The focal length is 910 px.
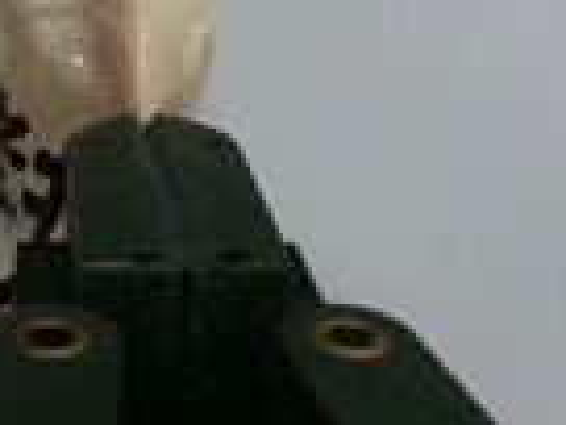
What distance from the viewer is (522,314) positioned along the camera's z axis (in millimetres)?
306

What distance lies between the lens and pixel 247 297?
3.20 inches

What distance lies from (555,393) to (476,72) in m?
0.14

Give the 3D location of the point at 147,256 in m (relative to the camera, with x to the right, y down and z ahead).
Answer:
(-0.012, 0.004, 0.081)

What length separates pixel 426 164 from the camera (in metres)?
0.33

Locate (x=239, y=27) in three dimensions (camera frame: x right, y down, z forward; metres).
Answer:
(-0.017, -0.070, 0.343)

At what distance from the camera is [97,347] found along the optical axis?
7.0 cm

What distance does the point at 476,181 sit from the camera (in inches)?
13.28

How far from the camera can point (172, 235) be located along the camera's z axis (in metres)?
0.09

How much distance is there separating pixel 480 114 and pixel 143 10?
0.27 metres

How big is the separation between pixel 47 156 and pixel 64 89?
0.01 metres

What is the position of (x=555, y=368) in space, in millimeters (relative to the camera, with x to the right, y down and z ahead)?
(77, 45, 296)

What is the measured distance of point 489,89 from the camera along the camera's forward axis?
37.5 centimetres

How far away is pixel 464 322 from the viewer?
0.965 feet

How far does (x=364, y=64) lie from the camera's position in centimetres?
35.7

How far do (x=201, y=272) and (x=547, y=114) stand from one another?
1.045 ft
